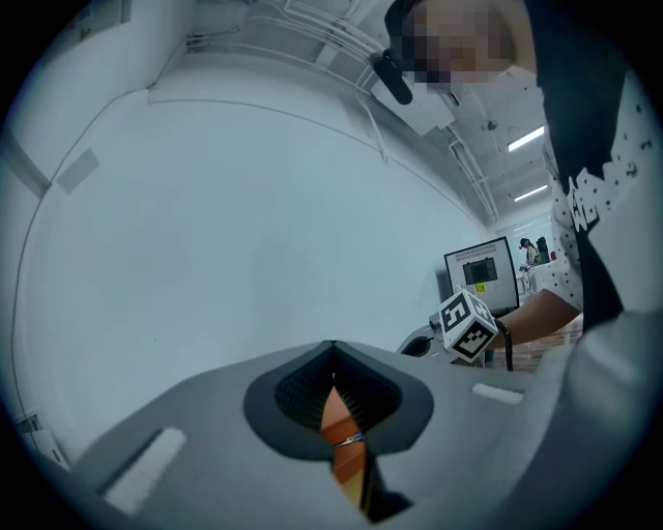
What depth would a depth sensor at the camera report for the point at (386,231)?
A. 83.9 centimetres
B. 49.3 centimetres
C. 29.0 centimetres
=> A. 83.9 centimetres
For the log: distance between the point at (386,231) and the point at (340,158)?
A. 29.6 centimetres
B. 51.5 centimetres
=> B. 51.5 centimetres
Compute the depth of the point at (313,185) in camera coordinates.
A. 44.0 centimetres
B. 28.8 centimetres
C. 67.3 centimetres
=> C. 67.3 centimetres
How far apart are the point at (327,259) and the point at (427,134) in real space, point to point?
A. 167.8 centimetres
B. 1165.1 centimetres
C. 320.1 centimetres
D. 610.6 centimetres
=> C. 320.1 centimetres
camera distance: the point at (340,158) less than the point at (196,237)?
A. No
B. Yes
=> A. No
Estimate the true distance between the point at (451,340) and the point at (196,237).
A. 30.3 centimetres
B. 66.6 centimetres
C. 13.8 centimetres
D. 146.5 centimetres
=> B. 66.6 centimetres
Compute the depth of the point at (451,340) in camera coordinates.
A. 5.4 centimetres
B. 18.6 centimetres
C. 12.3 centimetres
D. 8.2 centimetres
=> B. 18.6 centimetres
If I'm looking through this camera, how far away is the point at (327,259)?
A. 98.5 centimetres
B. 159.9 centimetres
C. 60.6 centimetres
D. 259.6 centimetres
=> C. 60.6 centimetres
